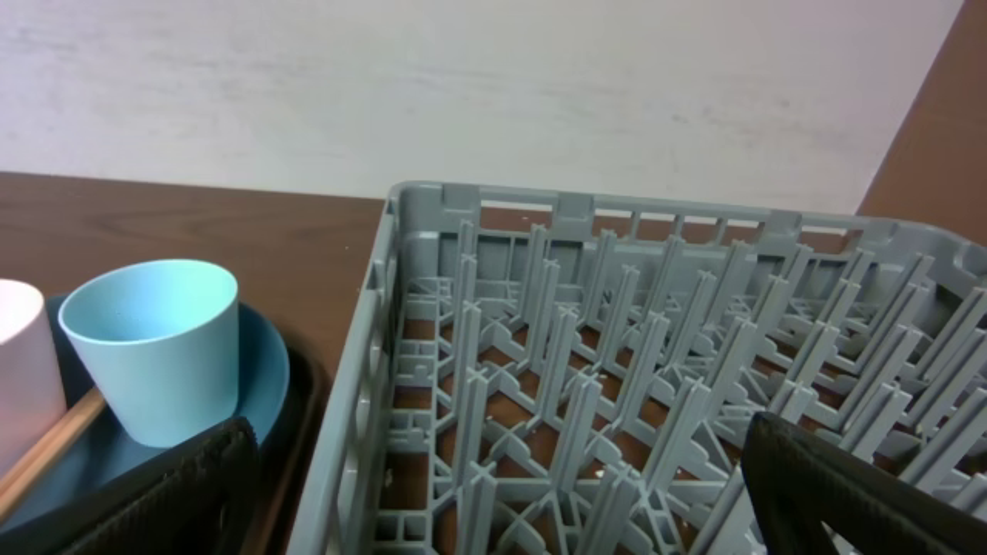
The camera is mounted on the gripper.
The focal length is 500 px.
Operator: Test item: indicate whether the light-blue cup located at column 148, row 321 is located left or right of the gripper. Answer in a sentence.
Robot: From the hand's current position, the light-blue cup located at column 148, row 321 is to the left.
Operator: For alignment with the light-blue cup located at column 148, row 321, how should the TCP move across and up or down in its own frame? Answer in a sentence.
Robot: In the tool frame, pointing the fingers straight at the light-blue cup located at column 148, row 321 calls for a shift of 19.2 cm to the left and 6.8 cm down.
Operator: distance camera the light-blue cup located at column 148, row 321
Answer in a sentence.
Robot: The distance from the camera to the light-blue cup located at column 148, row 321 comes out to 27.8 cm.
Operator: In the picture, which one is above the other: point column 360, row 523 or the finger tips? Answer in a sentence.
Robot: In the picture, the finger tips are above point column 360, row 523.
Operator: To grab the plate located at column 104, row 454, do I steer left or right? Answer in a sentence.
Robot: In this image, the plate located at column 104, row 454 sits on the gripper's left.
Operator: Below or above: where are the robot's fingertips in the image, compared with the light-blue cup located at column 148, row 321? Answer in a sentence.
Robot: In the image, the robot's fingertips are below the light-blue cup located at column 148, row 321.
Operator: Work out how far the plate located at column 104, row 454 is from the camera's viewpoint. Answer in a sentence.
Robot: The camera is separated from the plate located at column 104, row 454 by 26.4 cm.
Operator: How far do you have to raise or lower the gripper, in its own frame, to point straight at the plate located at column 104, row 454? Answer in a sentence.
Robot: In the end effector's frame, the vertical correction needed to align with the plate located at column 104, row 454 is 12.5 cm down.
